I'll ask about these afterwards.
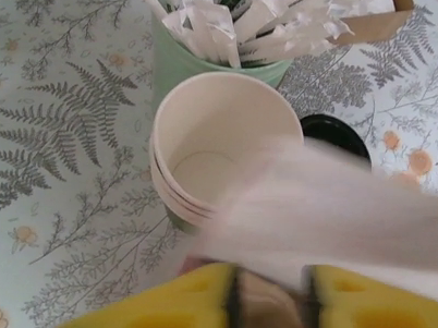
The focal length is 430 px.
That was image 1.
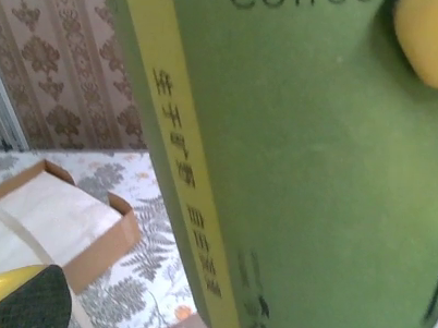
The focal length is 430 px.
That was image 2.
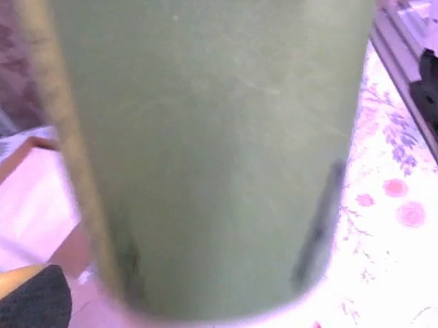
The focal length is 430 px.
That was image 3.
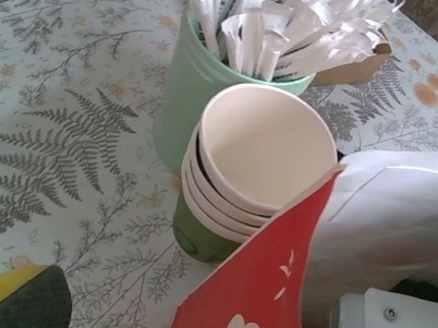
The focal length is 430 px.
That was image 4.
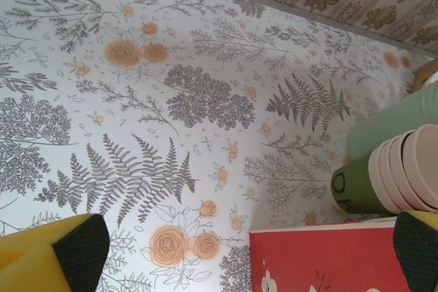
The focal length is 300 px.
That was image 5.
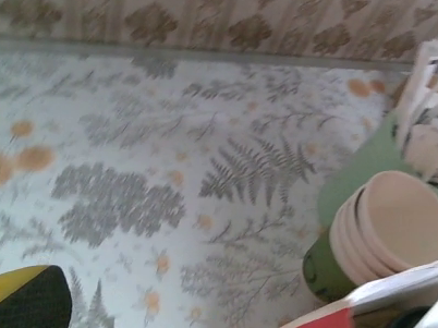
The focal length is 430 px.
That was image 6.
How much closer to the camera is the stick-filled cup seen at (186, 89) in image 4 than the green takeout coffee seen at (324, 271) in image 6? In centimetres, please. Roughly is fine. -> 8
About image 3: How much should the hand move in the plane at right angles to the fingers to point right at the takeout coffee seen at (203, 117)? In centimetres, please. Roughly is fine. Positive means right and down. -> (-1, -4)
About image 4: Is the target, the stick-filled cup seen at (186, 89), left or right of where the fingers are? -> left
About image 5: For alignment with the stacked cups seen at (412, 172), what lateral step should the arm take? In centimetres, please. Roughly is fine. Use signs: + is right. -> 16
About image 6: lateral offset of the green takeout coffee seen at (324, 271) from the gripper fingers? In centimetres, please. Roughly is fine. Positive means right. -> 5
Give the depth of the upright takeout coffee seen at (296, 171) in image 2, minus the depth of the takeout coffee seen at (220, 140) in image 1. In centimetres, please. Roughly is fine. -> -27
